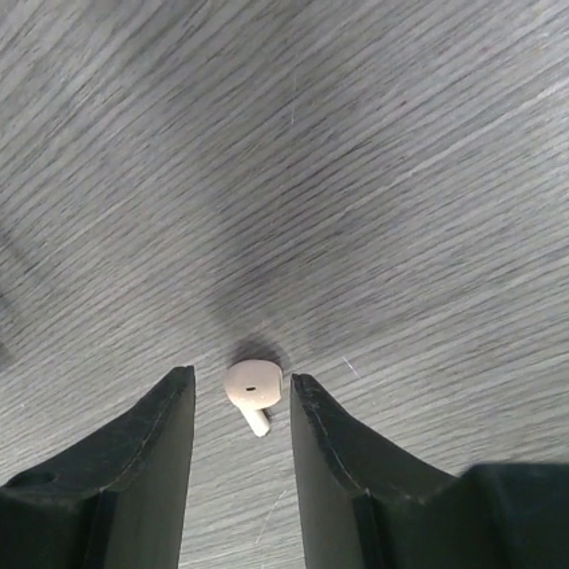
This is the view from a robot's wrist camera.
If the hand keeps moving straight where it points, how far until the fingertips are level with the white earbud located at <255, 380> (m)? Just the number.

0.005

